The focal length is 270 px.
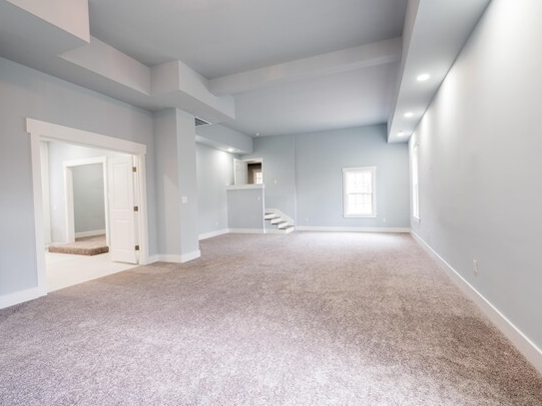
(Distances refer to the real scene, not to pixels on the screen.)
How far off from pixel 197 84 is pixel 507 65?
153 inches

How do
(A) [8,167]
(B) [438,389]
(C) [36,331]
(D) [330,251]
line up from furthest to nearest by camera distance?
1. (D) [330,251]
2. (A) [8,167]
3. (C) [36,331]
4. (B) [438,389]

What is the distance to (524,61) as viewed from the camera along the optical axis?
5.42 feet

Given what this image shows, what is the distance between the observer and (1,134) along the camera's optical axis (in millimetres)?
3031

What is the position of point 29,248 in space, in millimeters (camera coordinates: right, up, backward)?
(-2809, -534, -3240)

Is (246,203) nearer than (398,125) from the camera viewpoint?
No

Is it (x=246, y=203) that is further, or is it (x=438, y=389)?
(x=246, y=203)

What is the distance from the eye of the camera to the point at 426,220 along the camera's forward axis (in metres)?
5.00

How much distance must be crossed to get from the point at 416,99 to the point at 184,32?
358cm

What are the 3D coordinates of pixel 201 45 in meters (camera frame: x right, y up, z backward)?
(-0.92, 2.09, -3.56)

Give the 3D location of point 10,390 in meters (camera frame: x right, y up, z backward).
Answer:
(-1.53, -1.10, -1.64)

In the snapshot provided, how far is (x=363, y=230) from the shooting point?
812 centimetres

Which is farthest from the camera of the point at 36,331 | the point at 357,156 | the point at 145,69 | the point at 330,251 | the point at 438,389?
the point at 357,156

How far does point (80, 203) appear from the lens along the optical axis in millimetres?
7992

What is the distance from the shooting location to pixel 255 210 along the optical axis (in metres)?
8.40

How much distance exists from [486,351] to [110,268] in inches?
193

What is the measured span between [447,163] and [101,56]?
15.3 ft

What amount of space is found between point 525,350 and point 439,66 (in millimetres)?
2986

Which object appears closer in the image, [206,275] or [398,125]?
[206,275]

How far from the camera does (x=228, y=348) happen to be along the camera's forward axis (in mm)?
1966

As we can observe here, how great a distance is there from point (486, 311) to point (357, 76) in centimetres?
391

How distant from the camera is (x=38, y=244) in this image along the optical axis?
130 inches

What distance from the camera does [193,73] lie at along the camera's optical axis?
13.8 ft
